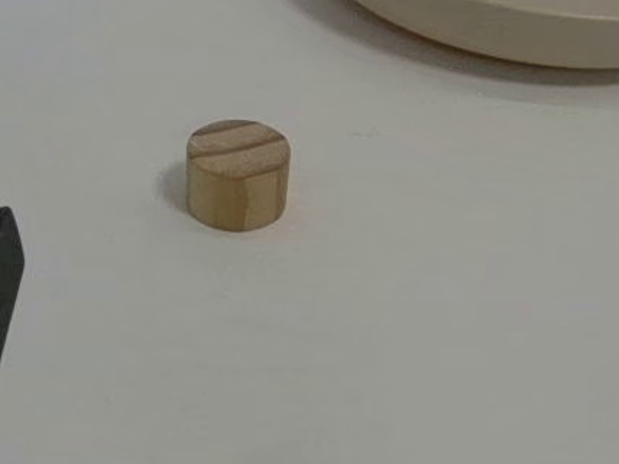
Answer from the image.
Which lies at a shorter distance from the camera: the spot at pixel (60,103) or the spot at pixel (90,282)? The spot at pixel (90,282)
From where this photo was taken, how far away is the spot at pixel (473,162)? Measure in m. About 0.321 meters
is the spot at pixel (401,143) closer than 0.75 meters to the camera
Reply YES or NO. YES
